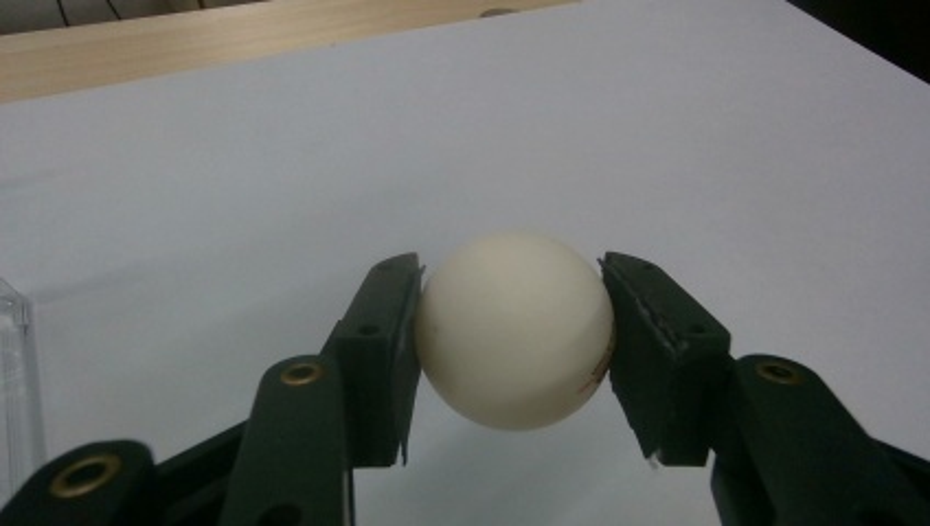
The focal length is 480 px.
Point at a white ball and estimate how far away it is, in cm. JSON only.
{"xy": [531, 367], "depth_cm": 7.7}
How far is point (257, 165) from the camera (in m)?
0.222
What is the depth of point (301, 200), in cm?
21.3
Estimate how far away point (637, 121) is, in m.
0.284
